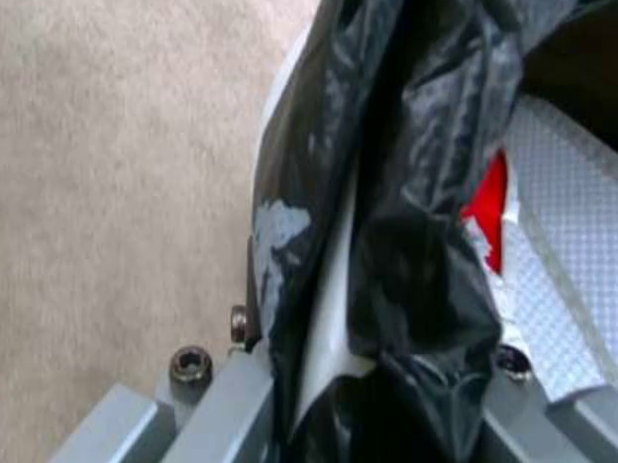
What's the camera depth reading for point 255,389? Write numbers in words.
nine centimetres

How far does point 6,240 lie from the point of view of this shot? Write numbers in words.
forty centimetres

Estimate the camera's range to point 185,109. Write numbers in words.
fifty-nine centimetres

Judging by depth only, is point 73,330 nearer to the viewer than point 220,108? Return a boolean.
true

What's the distance from my viewpoint to point 64,31? Write numbers in words.
fifty-one centimetres

the camera and point 177,121 more than 120 centimetres apart? Return a boolean.
false

Q: distance between point 64,31 and point 73,330? Write numbers in words.
twenty-six centimetres

